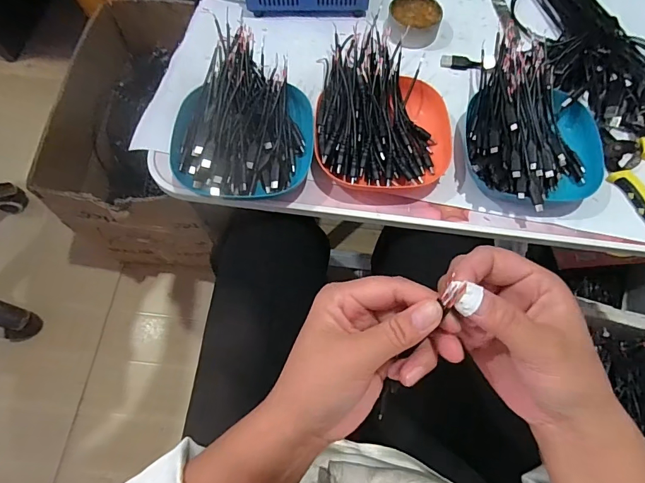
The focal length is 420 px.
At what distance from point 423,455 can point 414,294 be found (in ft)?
0.77

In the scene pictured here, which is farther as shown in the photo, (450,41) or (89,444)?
(89,444)

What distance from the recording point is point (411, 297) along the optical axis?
24.8 centimetres

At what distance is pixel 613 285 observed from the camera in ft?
2.75

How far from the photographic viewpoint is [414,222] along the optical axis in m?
0.42

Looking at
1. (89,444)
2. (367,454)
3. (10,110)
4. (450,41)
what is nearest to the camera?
(367,454)

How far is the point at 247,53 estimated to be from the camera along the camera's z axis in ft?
1.43

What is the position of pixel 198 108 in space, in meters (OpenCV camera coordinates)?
(-0.126, -0.136, 0.434)

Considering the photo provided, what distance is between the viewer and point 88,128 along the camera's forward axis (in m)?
0.81

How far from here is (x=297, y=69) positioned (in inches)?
19.23

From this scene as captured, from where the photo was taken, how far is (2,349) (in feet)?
2.93

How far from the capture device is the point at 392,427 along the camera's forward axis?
0.42 m

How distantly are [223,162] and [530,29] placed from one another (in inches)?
16.49

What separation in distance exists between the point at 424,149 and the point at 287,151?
0.14m

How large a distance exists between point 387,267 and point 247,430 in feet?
0.84

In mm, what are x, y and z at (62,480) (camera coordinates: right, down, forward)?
(-461, 426, 784)

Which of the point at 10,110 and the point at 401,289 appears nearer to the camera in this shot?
the point at 401,289

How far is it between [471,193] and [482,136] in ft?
0.19

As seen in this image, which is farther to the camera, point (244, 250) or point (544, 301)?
point (244, 250)

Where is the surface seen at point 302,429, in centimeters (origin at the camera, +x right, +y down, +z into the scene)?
(-1.1, 10.9, 24.7)

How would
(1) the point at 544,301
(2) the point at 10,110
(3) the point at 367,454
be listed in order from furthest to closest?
(2) the point at 10,110
(3) the point at 367,454
(1) the point at 544,301

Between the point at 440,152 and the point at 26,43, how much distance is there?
1281 millimetres

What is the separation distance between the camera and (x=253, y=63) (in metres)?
0.44
